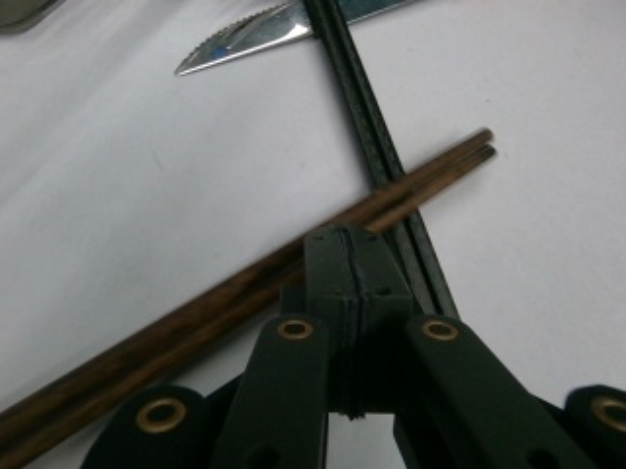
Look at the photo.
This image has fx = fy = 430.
Depth reading at the black chopsticks located at [378, 147]?
0.131 metres
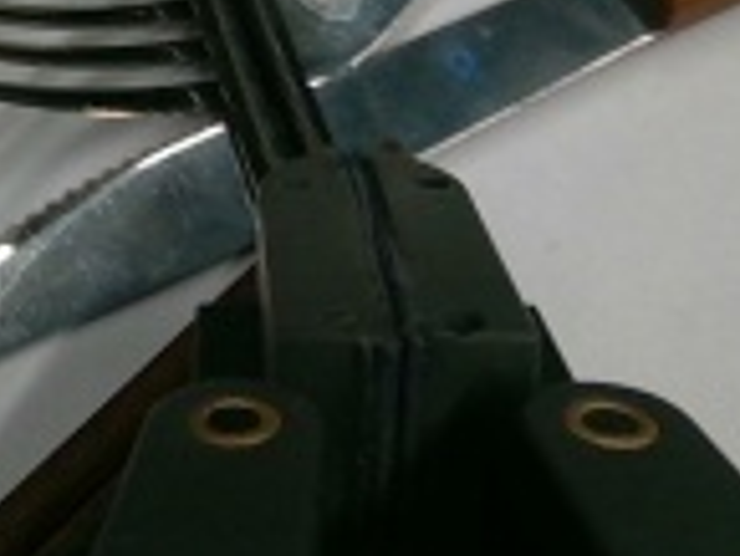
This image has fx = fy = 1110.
Depth reading at the knife blade located at [400, 109]?
0.134 metres
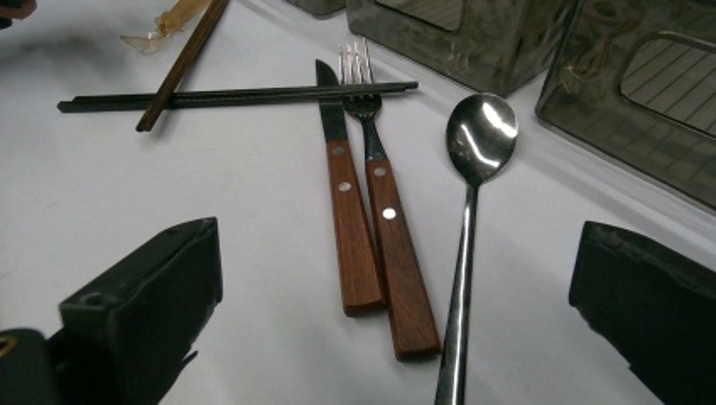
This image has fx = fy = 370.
Depth reading at the surface at [314, 151]?
0.207 metres
